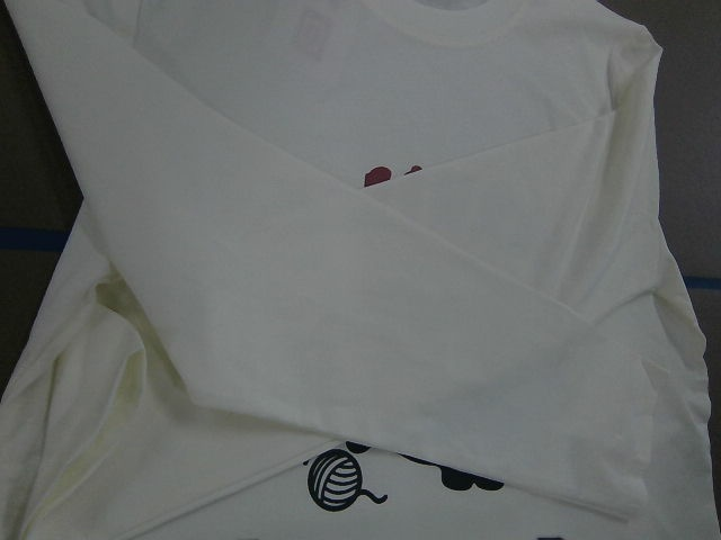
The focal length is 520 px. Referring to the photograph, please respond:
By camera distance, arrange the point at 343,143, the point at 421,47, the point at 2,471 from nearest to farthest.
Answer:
the point at 2,471, the point at 343,143, the point at 421,47

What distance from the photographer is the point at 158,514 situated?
0.806 ft

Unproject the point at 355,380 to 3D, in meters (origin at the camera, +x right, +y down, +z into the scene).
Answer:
(-0.003, 0.061, 0.297)

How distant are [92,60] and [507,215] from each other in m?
0.266

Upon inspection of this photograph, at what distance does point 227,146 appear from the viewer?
0.285 metres

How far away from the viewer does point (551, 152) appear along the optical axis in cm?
39.3

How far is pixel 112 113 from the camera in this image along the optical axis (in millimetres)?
261

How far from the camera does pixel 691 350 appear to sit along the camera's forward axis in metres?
0.434

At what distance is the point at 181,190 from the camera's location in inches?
10.67

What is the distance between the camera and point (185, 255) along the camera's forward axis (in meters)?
0.267

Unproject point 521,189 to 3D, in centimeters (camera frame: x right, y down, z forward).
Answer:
(11.4, -6.0, 37.4)

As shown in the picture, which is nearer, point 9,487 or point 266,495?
point 9,487

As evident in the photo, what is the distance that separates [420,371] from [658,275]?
23.5 centimetres

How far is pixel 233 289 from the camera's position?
0.903ft

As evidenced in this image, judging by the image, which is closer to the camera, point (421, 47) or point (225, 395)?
point (225, 395)

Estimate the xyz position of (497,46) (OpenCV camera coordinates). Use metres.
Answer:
(0.100, -0.166, 0.383)

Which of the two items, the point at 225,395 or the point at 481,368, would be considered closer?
the point at 225,395

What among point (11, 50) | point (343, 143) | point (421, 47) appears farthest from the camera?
point (421, 47)

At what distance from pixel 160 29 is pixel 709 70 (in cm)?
50.0

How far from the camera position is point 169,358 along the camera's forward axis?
257 mm

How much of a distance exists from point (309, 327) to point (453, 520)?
0.147 m

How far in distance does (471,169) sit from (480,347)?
0.120m

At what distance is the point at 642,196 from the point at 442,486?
0.291 m
